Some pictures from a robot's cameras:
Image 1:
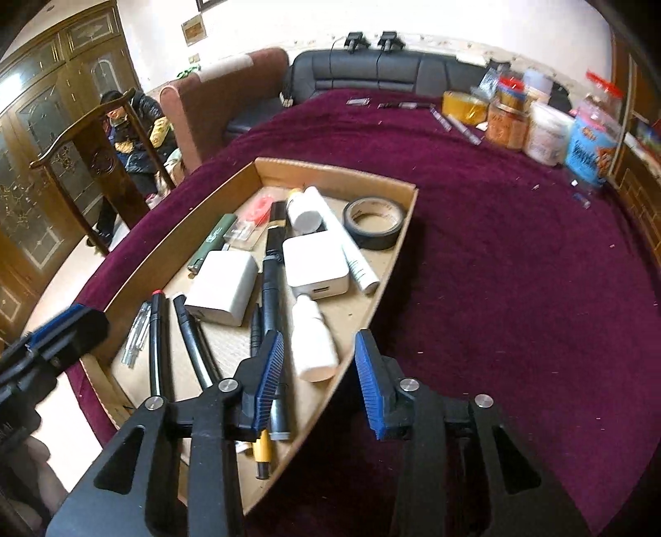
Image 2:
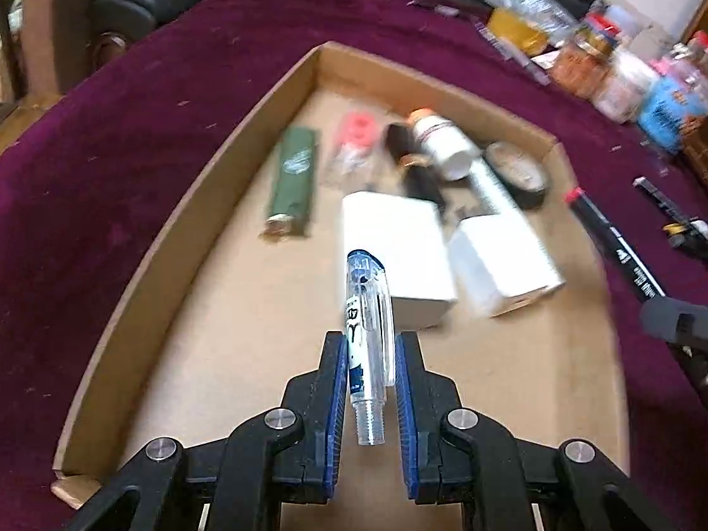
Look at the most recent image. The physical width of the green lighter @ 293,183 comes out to 2.2 cm.
